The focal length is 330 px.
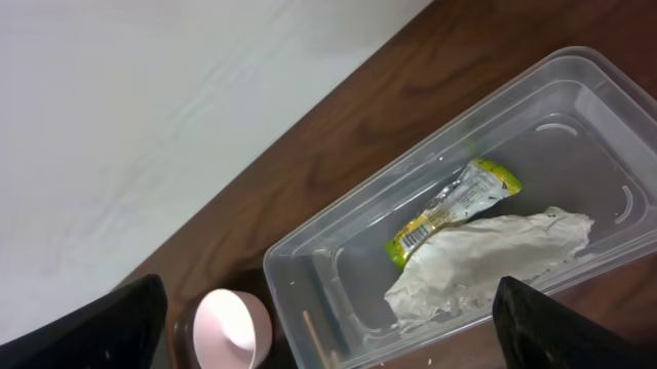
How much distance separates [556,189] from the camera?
11.43 inches

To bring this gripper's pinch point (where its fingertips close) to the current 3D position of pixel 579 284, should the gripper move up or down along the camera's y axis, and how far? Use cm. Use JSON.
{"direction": "down", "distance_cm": 5.1}

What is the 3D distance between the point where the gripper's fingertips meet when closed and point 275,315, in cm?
38.2

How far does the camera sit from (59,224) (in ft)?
1.463

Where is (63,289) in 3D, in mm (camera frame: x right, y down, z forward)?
(-483, 197, 608)

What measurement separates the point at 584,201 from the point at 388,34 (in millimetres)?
265

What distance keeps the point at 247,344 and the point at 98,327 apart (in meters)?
0.447

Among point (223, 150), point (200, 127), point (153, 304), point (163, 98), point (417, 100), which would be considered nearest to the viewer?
point (153, 304)

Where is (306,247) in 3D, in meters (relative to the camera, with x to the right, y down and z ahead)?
(-0.021, 0.071, 0.364)

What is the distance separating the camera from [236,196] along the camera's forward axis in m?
0.518

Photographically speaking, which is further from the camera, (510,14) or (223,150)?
(223,150)

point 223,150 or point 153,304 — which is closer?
point 153,304

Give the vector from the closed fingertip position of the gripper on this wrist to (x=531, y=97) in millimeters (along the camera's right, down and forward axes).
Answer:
(157, -100, 158)

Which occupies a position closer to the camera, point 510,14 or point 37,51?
point 37,51

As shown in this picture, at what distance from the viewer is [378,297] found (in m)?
0.369

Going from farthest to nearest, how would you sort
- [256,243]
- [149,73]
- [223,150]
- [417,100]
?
[256,243] → [223,150] → [417,100] → [149,73]

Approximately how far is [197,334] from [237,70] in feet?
1.169

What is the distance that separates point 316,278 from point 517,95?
0.940ft

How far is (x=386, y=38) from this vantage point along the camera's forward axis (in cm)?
39.7

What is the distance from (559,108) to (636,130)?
80mm

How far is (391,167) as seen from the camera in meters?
0.276

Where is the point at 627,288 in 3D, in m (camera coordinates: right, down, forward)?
(0.239, 0.083, 0.261)

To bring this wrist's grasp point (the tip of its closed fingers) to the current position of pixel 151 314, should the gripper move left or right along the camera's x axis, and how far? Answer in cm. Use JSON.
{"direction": "left", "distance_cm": 4.6}

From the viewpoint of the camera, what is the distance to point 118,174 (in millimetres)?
409

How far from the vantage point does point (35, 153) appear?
333 mm

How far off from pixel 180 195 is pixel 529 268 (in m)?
0.456

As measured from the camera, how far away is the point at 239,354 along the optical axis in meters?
0.467
